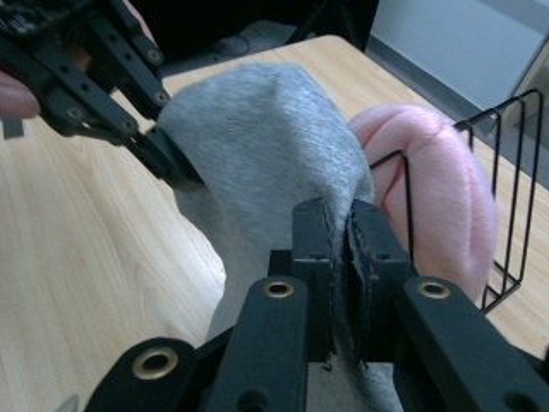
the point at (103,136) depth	18.7 centimeters.
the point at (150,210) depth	41.0 centimeters.
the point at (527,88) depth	127.5 centimeters.
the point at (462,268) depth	22.2 centimeters.
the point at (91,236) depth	38.7 centimeters.
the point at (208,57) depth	154.6 centimeters.
